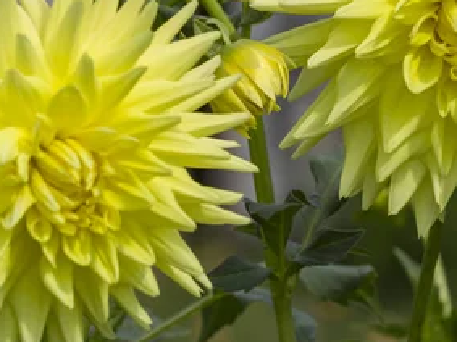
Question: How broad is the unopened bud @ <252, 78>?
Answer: about 2.4 cm

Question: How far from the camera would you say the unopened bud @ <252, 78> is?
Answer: about 63.1 cm

